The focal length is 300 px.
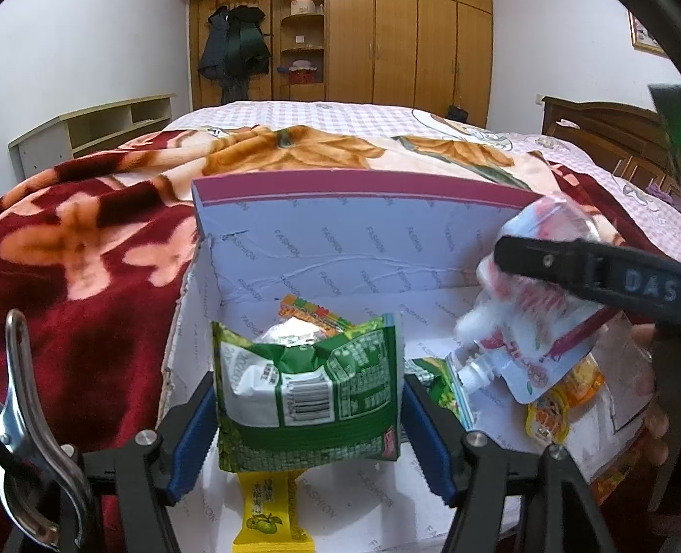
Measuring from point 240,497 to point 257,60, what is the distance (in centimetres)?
331.9

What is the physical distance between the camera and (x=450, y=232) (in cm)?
19.0

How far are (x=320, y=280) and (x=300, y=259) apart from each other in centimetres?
2.2

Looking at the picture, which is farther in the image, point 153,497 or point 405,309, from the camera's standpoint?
point 405,309

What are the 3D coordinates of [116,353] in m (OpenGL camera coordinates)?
(-0.134, -0.045, -0.141)

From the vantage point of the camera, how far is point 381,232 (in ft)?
0.595

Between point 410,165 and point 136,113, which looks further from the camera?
point 136,113

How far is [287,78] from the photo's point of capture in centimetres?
257.3

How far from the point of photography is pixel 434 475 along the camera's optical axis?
2.70 inches

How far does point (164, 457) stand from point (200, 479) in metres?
0.064

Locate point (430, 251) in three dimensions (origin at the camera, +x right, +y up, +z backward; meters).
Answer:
(0.061, 0.017, -0.199)

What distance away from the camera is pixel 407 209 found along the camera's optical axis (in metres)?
0.173

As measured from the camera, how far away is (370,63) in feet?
7.170

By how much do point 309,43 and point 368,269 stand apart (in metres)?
3.218

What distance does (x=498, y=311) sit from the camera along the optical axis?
143mm

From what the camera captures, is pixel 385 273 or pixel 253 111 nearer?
pixel 385 273

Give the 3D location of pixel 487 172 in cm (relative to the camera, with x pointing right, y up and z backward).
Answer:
(30.9, 22.0, -55.0)

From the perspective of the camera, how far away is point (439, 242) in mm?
195

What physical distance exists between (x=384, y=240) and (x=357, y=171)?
5.1 centimetres

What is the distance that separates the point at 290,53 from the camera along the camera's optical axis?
2.403 meters

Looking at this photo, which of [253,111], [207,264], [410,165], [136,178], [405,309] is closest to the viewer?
[207,264]

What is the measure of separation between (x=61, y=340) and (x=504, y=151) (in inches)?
35.37

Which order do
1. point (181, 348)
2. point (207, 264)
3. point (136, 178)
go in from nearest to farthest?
point (181, 348) < point (207, 264) < point (136, 178)
